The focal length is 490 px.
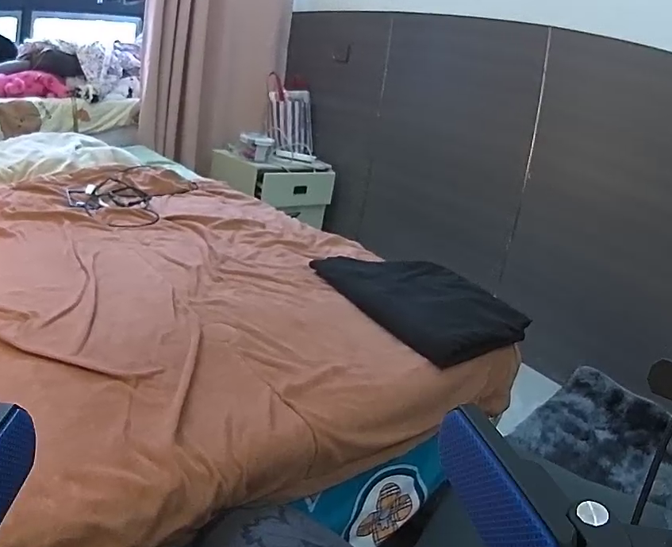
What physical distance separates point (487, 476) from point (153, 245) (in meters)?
0.938

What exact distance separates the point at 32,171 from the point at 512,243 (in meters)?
1.581

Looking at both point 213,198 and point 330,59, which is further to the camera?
point 330,59

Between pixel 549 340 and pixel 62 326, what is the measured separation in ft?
5.064

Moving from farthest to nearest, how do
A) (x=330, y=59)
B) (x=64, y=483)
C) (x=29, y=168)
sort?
(x=330, y=59) → (x=29, y=168) → (x=64, y=483)

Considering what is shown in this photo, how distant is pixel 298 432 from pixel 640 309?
4.434ft

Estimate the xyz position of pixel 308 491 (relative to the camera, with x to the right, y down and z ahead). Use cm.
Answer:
(-2.4, 25.7, 53.6)

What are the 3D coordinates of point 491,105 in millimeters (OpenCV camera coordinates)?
(584, -587, 1635)

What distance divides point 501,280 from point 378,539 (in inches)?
48.87

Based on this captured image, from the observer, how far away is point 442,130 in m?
1.799

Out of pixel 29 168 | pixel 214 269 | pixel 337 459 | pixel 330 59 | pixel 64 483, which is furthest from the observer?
pixel 330 59

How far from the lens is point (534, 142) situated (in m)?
1.551

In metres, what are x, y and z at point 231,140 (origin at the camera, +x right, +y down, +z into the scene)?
(-0.472, -0.615, 2.164)

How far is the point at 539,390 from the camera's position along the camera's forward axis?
1566 mm

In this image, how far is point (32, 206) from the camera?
3.255 feet

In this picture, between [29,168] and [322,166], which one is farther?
[322,166]

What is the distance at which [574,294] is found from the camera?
1532mm

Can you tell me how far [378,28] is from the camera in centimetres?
190.5

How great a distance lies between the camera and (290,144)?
216.8 centimetres

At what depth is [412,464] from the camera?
682mm

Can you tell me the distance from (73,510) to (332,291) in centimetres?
60.3

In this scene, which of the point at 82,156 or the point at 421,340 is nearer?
the point at 421,340

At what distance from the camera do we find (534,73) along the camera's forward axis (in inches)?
58.91
